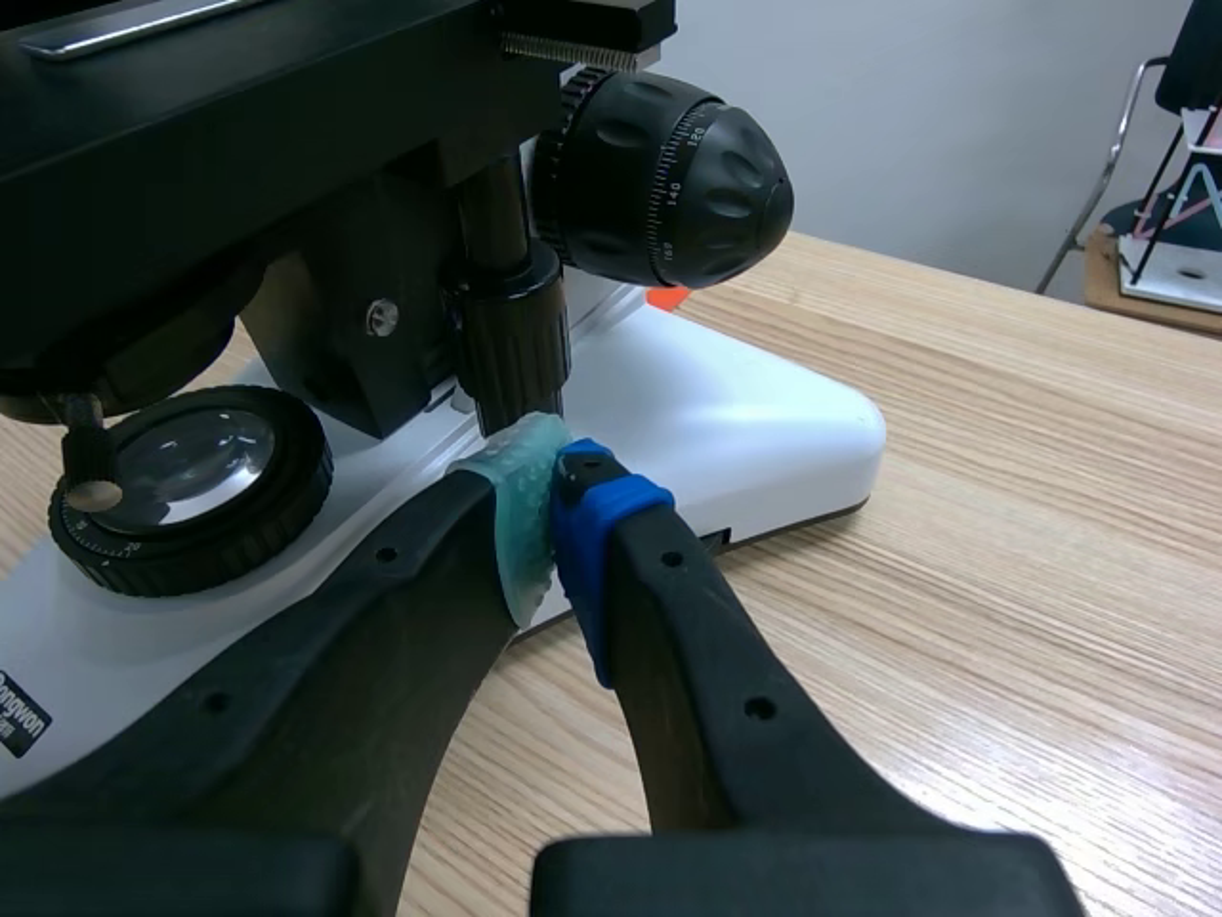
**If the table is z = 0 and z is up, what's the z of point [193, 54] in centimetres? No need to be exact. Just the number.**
19

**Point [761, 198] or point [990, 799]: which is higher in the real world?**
point [761, 198]

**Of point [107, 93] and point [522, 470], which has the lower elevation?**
point [522, 470]

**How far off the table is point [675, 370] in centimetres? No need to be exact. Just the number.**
6

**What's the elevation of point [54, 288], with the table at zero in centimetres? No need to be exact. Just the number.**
17

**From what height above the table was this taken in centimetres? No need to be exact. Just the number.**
22

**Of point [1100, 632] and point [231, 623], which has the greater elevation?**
point [231, 623]

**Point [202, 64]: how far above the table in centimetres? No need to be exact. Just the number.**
19

